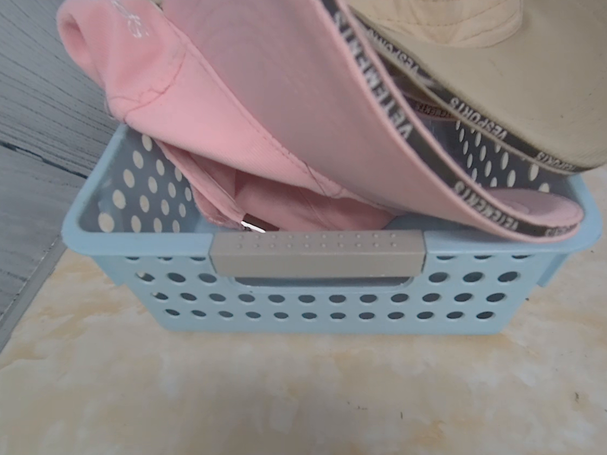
1. If I drew a straight line from the blue basket located at (x=342, y=303) to the monogrammed baseball cap located at (x=567, y=72), how long would it be?
1. 0.141 m
2. 0.392 m
3. 0.198 m
4. 0.279 m
1.
2. Depth estimate for the blue basket located at (x=342, y=303), please.
1. 0.170 m
2. 0.330 m
1.
3. From this vantage point, how far off is the surface at (x=293, y=275)?
1. 0.428 m
2. 0.251 m
3. 0.732 m
4. 0.147 m
4.
4. How far from the camera would you say the surface at (x=275, y=354) is?
1. 0.069 m
2. 0.136 m
3. 0.191 m
4. 0.097 m
3.
